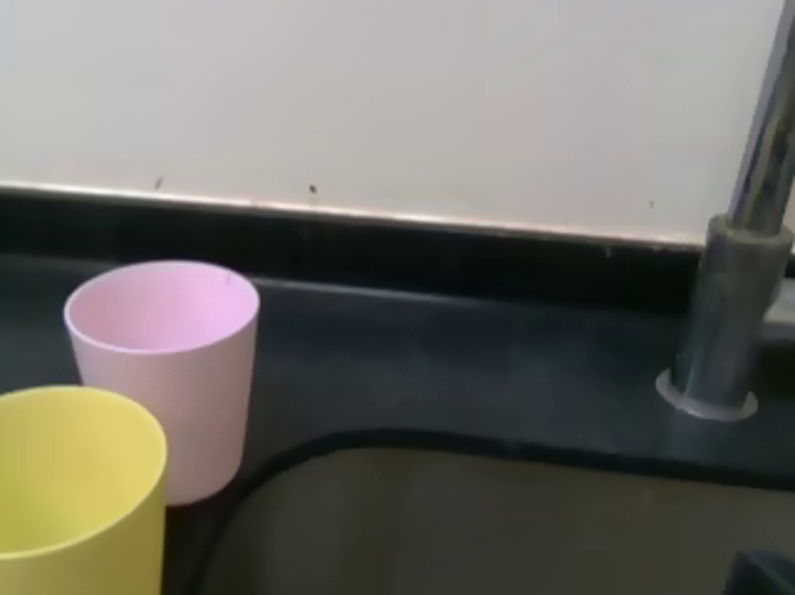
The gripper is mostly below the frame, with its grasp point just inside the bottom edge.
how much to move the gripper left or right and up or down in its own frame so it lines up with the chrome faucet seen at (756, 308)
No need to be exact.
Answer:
Right by 19 centimetres, down by 11 centimetres
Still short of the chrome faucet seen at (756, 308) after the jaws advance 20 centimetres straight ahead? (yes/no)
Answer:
Yes
